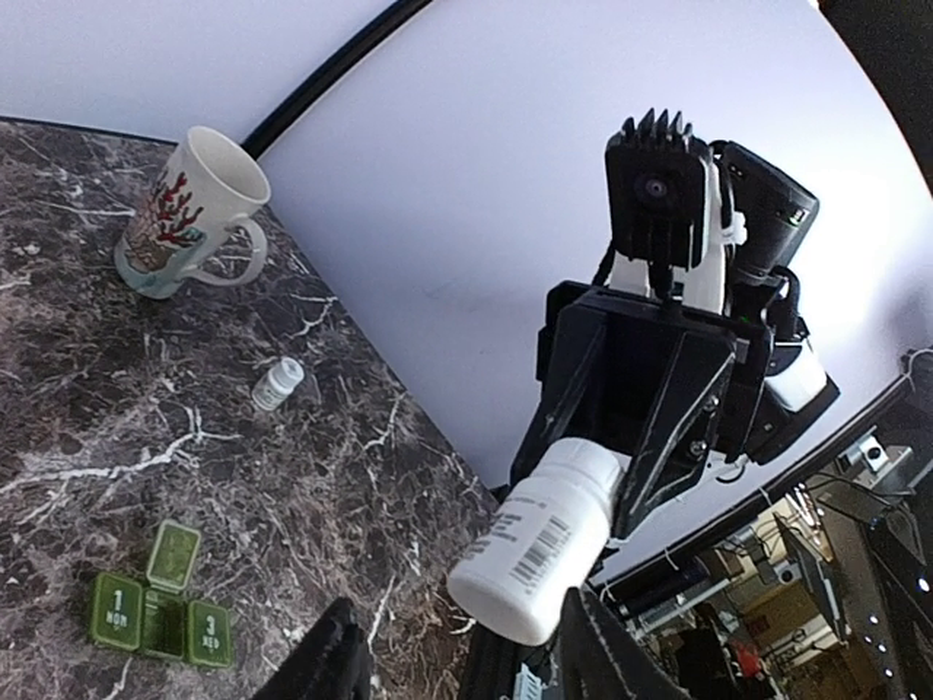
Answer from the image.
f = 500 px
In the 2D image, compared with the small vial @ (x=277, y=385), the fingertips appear lower.
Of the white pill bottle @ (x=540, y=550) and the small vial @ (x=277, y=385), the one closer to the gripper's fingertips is the white pill bottle.
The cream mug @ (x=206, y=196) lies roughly 35.6 cm from the fingertips.
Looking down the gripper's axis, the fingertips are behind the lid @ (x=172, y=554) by 11.2 cm.
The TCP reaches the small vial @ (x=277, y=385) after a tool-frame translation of 16.3 cm to the left, 11.6 cm down and 31.9 cm forward.
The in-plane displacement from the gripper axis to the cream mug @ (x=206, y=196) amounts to 19.3 cm to the left and 5.9 cm up.
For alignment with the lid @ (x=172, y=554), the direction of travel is left.
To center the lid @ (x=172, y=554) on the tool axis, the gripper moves 16.7 cm to the left and 12.0 cm down.
